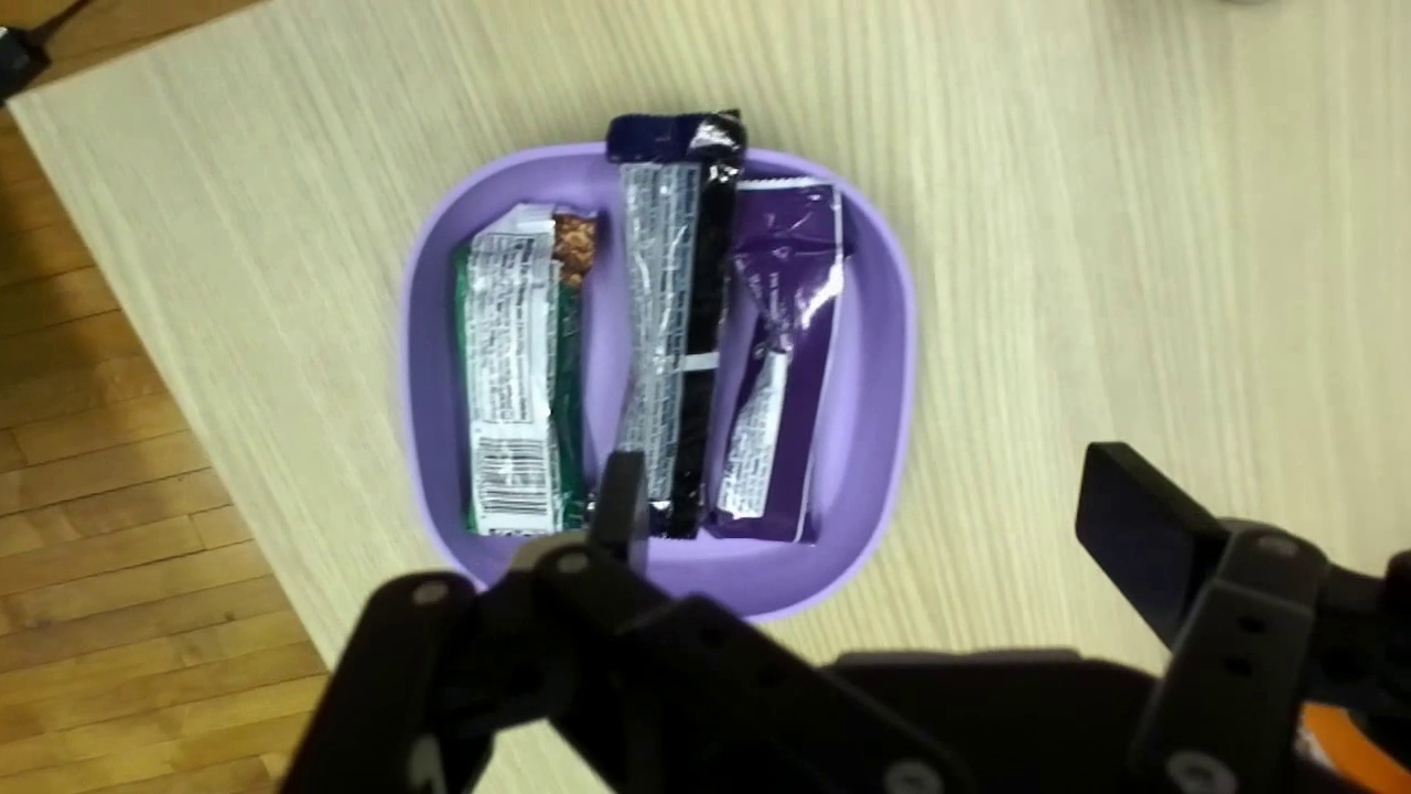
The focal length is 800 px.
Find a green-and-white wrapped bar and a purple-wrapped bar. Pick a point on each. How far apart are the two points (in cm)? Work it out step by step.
Green-and-white wrapped bar: pixel (508, 365), depth ≈ 28.8 cm
Purple-wrapped bar: pixel (786, 276), depth ≈ 27.2 cm
Gap in the image plane ≈ 10.2 cm
Depth gap = 28.8 - 27.2 = 1.6 cm
Straight-line distance = √(gap in the image plane² + depth gap²) = √(10.2² + 1.6²) = 10.3 cm
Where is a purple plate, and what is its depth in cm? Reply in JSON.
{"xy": [749, 579], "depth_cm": 33.6}
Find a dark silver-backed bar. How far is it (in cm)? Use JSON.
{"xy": [659, 276], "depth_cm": 26.9}
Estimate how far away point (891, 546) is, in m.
0.347
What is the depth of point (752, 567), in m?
0.340
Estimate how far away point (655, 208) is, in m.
0.261
